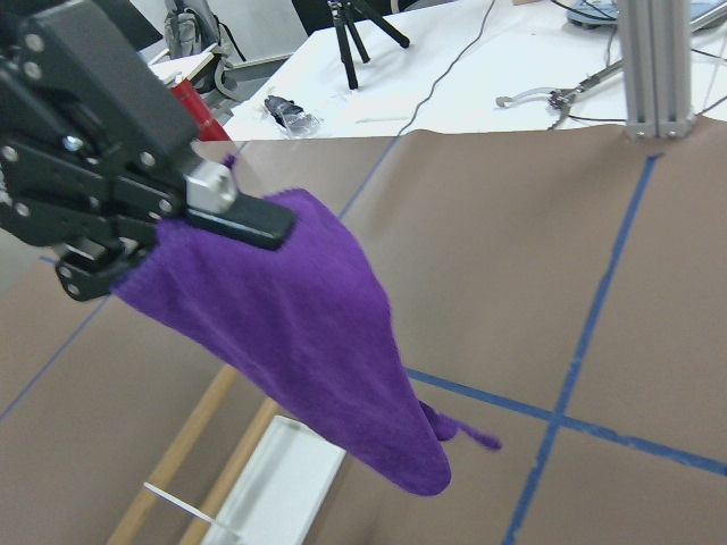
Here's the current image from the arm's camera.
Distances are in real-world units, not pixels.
measured distance point (280, 513) to point (434, 198)	0.439 metres
far object point (15, 183) vs point (280, 513)	point (280, 513)
range delta point (434, 198) minus point (644, 468)	0.323 metres
point (80, 495) depth value	0.650 metres
point (629, 269) depth value	0.523 metres
distance camera to point (567, 266)	0.558 metres
